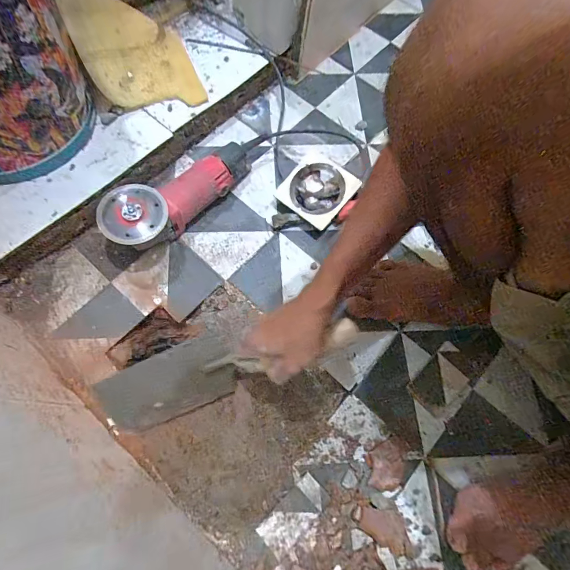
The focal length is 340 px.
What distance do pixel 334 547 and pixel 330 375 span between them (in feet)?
0.678

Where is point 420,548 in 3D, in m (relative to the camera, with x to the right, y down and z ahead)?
(0.165, 0.328, 0.427)

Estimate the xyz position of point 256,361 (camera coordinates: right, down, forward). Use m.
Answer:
(-0.037, 0.095, 0.413)

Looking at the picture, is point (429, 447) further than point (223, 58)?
No

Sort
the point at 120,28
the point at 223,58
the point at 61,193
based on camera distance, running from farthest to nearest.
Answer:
1. the point at 223,58
2. the point at 120,28
3. the point at 61,193

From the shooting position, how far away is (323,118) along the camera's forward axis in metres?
0.682

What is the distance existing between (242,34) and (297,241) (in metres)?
0.412

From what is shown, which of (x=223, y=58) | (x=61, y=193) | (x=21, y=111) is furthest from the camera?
(x=223, y=58)

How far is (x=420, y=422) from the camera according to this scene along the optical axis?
48.8 centimetres

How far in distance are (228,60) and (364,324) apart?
532 mm

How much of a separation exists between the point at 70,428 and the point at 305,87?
71.6 cm

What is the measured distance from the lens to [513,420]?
0.488 meters

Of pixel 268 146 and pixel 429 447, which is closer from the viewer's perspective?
pixel 429 447

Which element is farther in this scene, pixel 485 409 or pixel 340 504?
pixel 485 409

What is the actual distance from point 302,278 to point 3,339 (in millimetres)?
409

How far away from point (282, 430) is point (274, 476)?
59 mm

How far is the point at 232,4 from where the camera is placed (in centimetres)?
68.4

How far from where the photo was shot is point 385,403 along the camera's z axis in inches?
19.40

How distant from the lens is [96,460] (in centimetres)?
32.7

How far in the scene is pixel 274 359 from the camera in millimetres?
397

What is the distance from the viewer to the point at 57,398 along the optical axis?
37.1 cm

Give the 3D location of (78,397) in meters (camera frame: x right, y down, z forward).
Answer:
(-0.280, 0.153, 0.433)

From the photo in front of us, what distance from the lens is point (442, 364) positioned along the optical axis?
0.519 m
